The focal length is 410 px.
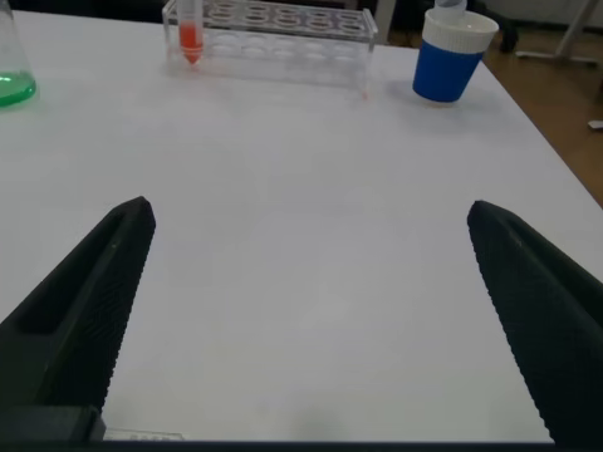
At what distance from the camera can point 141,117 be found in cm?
41.0

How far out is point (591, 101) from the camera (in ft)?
7.696

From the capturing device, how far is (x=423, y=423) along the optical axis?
0.736 ft

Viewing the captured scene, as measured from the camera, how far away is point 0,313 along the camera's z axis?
237 millimetres

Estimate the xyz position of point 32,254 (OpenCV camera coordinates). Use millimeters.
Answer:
(-187, 20, 271)

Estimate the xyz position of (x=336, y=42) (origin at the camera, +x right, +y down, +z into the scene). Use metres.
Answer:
(0.042, -0.226, 0.504)

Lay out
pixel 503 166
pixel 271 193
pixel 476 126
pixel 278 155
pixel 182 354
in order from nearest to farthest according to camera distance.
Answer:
1. pixel 182 354
2. pixel 271 193
3. pixel 278 155
4. pixel 503 166
5. pixel 476 126

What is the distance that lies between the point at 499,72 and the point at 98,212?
275.2cm

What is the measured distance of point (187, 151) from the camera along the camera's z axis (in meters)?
0.378

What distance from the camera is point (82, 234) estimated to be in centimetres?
29.0

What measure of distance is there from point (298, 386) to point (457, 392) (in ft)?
0.307

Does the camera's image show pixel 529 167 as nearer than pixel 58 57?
Yes

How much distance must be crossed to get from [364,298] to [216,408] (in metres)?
0.120

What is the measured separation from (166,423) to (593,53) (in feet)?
12.132

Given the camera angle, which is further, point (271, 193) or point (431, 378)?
point (271, 193)

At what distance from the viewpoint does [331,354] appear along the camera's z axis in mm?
247

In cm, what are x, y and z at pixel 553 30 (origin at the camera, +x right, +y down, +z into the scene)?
(196.9, -152.9, 328.3)

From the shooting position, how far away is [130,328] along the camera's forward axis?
0.793 feet

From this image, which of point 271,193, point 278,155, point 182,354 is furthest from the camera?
point 278,155

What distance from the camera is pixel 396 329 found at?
0.265 m

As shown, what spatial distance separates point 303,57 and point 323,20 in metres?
0.046

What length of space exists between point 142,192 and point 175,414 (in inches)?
7.28

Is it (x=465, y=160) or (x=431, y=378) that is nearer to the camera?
(x=431, y=378)
